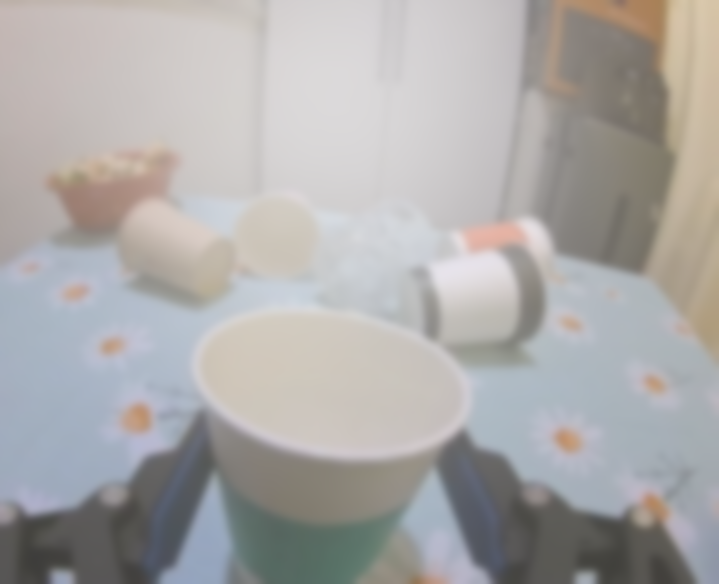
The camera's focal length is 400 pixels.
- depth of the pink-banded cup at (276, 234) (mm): 329
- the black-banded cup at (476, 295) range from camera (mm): 252
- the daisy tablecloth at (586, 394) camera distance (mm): 247
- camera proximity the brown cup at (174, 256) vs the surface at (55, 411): surface at (55, 411)
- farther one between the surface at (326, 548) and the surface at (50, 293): surface at (50, 293)
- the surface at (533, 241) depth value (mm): 328
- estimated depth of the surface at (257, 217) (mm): 322
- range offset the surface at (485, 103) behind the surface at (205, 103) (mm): 232
